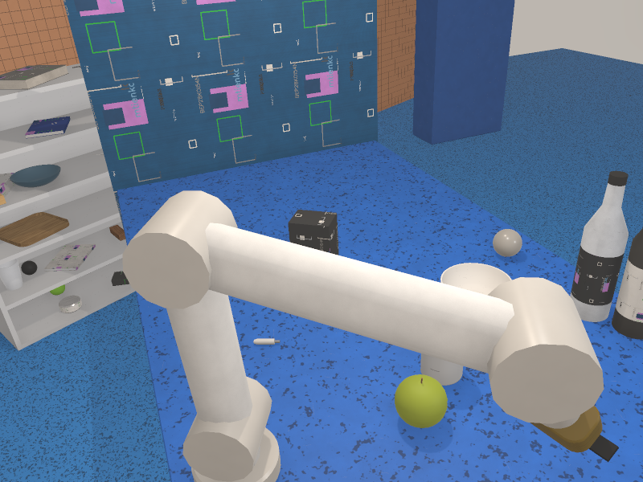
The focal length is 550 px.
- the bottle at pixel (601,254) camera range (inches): 40.1
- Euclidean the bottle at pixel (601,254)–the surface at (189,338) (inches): 30.4
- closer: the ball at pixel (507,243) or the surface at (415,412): surface at (415,412)
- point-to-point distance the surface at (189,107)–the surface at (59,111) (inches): 29.4
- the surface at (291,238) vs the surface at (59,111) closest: surface at (291,238)
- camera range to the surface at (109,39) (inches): 63.6
